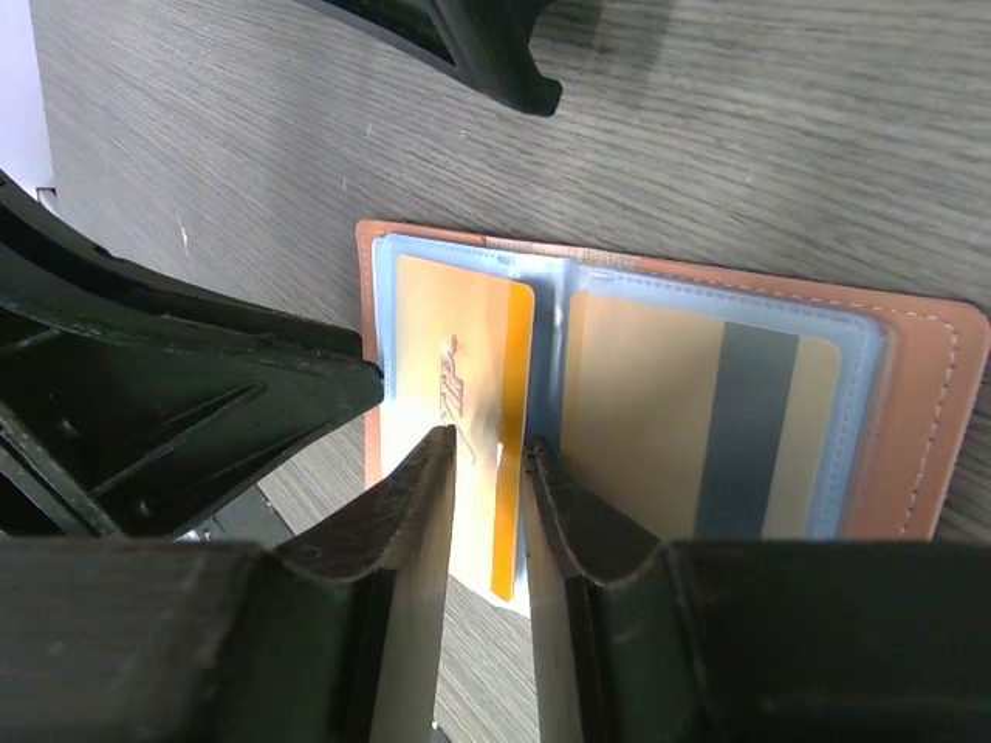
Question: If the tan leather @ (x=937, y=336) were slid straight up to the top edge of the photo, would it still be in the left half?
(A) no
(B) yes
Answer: (A)

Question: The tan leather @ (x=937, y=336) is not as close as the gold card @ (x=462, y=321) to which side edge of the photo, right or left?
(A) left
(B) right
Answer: (A)

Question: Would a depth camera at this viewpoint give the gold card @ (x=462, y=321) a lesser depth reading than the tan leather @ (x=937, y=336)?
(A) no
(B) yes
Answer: (A)

